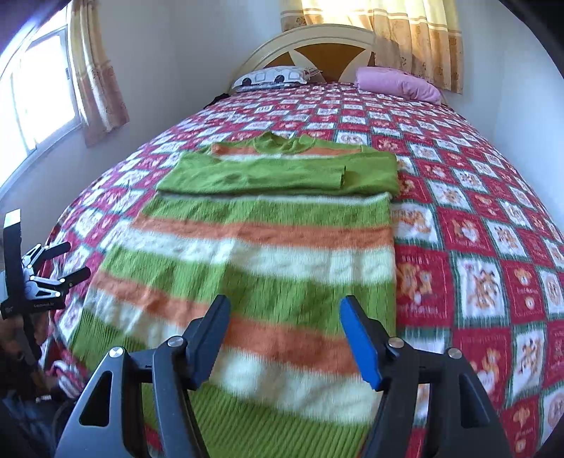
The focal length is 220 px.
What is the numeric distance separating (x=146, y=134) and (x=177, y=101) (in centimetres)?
52.8

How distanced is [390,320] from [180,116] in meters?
2.33

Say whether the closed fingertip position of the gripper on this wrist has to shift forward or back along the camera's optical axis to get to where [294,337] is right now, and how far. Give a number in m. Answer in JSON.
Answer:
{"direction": "forward", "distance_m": 0.044}

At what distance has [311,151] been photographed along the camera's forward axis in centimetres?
42.3

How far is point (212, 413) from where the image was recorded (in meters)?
0.14

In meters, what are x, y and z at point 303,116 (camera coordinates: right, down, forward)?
(0.064, -0.423, 0.635)

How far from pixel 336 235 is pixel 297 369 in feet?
0.48

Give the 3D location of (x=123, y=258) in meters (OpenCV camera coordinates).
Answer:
(-0.248, 0.024, 0.269)

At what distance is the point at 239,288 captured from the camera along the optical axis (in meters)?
0.21

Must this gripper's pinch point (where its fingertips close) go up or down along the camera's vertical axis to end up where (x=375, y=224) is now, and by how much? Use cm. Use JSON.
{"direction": "up", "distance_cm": 5.8}

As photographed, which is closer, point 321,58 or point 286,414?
point 286,414

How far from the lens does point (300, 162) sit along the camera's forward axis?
0.36 m

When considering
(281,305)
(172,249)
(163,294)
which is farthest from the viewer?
(172,249)

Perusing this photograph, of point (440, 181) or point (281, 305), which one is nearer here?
point (281, 305)

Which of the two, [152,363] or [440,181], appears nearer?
[152,363]

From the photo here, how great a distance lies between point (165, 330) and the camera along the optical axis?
0.633 ft

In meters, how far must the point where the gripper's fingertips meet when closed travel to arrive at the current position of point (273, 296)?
0.08

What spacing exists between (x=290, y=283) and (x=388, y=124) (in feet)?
2.05

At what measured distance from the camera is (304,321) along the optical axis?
181 millimetres

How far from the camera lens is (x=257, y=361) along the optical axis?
16.4 cm

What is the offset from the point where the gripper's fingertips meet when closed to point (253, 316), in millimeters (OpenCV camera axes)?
(-30, 31, 63)

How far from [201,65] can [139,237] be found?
2235 mm

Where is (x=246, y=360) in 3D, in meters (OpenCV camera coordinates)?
(-0.033, 0.101, 0.166)

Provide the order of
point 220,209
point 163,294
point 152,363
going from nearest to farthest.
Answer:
point 152,363 → point 163,294 → point 220,209

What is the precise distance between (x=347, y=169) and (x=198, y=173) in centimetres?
27.6

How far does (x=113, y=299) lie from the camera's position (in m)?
0.22

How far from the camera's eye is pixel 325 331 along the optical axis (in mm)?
175
